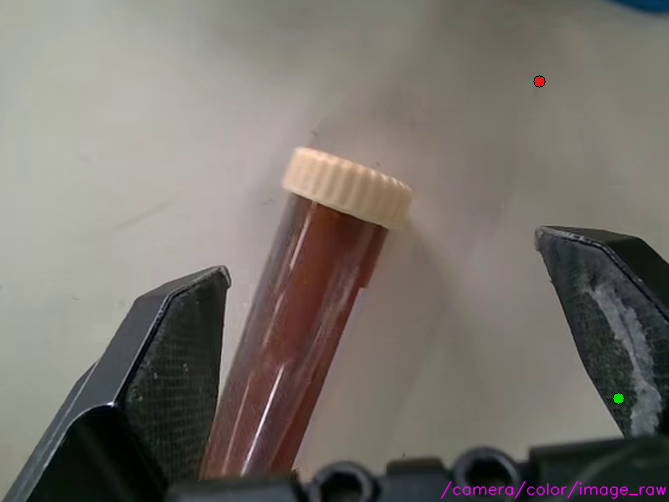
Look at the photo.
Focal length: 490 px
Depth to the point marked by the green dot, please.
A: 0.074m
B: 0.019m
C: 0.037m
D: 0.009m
A: 0.074m
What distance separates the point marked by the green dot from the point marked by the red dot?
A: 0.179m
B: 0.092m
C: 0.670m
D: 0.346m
B: 0.092m
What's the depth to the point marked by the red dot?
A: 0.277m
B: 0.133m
B: 0.133m
